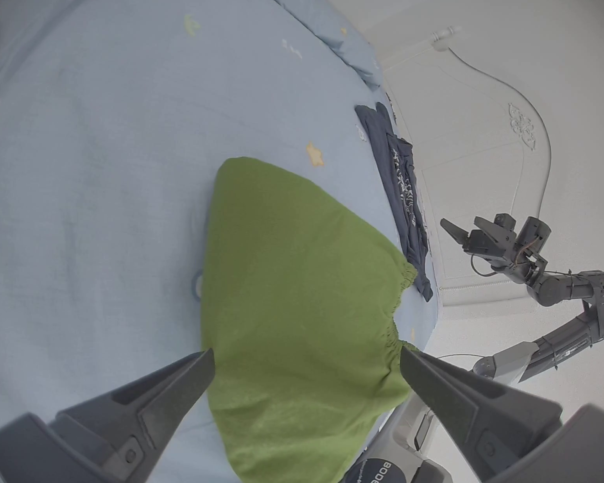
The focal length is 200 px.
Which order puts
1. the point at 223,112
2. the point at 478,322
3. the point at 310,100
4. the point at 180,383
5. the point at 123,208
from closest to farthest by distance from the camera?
the point at 180,383 → the point at 123,208 → the point at 223,112 → the point at 310,100 → the point at 478,322

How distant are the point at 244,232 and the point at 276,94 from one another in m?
0.208

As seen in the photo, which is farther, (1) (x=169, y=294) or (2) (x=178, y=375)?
(1) (x=169, y=294)

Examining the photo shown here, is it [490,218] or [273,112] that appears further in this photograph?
[490,218]

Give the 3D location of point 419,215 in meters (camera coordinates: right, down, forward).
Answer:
(0.404, -0.092, 0.635)

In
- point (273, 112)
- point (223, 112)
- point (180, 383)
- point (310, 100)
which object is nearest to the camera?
point (180, 383)

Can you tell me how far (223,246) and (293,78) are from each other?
0.296m

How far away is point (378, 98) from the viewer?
0.704 m

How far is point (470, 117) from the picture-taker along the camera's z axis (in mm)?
642

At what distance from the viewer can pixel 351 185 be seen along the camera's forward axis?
318mm

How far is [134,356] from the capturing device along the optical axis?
0.083m

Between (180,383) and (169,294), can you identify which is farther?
(169,294)

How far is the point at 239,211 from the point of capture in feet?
0.403

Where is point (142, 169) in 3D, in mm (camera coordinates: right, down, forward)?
(-103, -48, 108)

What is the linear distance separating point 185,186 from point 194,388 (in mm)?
122

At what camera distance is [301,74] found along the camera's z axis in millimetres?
288

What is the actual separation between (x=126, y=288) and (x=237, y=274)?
0.215 feet

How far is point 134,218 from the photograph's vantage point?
0.100 meters

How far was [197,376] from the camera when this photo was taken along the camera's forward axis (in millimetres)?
71

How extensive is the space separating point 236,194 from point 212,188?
0.034 metres

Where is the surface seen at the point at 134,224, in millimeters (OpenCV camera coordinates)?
(-99, -11, 100)

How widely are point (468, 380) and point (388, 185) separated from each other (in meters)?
0.468

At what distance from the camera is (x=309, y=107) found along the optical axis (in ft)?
0.913
